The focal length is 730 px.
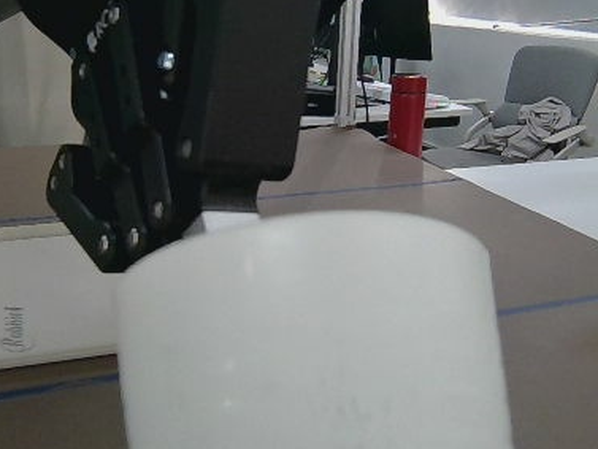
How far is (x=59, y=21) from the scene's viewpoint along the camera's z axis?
245mm

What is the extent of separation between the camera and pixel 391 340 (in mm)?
125

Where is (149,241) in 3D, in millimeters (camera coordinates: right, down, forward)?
(-43, 5, 208)

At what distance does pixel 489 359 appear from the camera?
0.137 metres

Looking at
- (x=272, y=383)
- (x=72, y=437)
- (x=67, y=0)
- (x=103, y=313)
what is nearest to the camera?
(x=272, y=383)

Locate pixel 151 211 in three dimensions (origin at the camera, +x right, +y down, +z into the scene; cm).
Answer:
(-4.2, -0.4, 20.6)

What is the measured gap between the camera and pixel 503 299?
72.8cm

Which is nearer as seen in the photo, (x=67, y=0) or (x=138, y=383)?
(x=138, y=383)

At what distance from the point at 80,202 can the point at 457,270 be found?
0.151 metres

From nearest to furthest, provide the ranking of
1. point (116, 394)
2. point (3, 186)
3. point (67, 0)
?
point (67, 0) → point (116, 394) → point (3, 186)

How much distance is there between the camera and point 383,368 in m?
0.124

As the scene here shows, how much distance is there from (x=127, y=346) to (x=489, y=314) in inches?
2.72

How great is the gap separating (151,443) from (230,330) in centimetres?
2.7

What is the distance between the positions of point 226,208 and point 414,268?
69mm

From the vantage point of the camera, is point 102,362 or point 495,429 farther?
point 102,362

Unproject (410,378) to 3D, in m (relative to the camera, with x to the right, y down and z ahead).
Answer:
(0.018, 0.026, 0.125)

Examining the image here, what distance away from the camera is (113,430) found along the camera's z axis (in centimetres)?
50.3

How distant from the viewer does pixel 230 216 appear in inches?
7.29

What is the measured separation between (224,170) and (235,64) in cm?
2.7

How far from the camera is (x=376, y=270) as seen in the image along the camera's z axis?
0.417ft

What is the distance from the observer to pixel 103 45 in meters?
0.230

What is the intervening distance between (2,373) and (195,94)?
454mm

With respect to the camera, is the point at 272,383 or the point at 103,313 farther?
the point at 103,313
